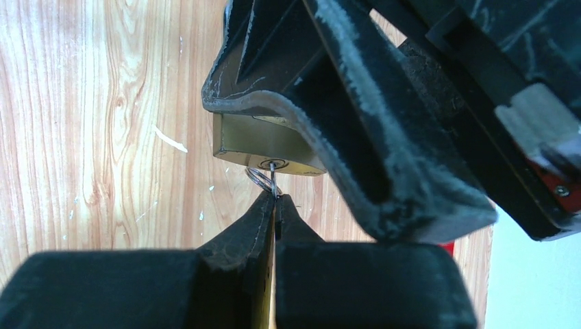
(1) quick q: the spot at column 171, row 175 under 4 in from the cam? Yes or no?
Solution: No
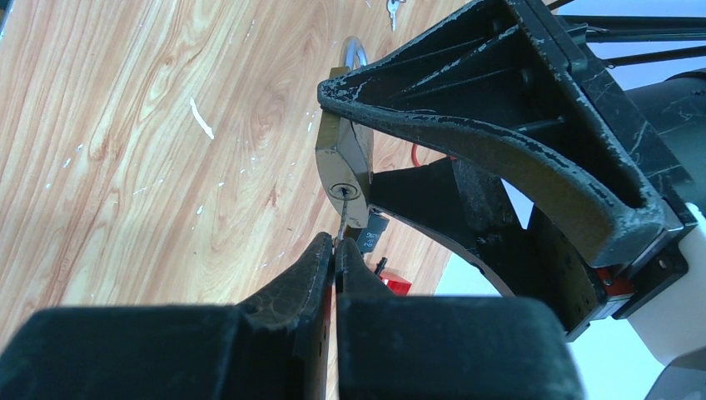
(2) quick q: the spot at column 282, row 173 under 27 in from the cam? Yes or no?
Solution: Yes
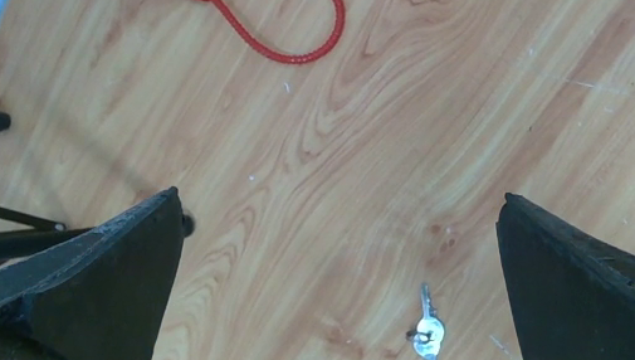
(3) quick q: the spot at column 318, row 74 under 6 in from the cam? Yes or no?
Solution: No
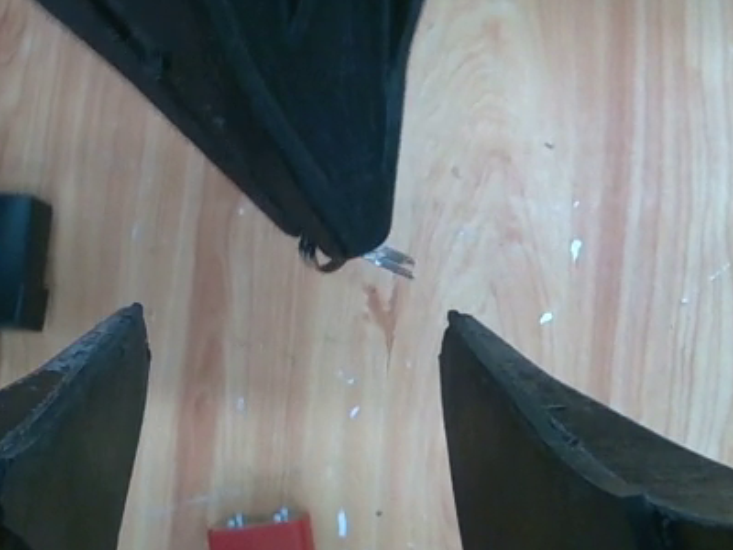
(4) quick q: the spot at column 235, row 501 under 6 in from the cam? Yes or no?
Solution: No
